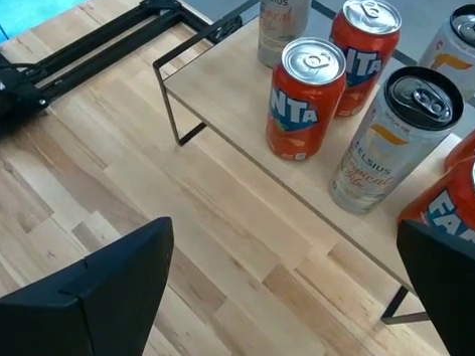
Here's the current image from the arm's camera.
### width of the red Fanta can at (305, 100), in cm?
Something like 6.3 cm.

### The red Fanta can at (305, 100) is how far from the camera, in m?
About 0.274 m from the camera.

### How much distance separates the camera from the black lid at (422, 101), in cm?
Approximately 21.8 cm.

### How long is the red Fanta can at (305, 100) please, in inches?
4.9 in.

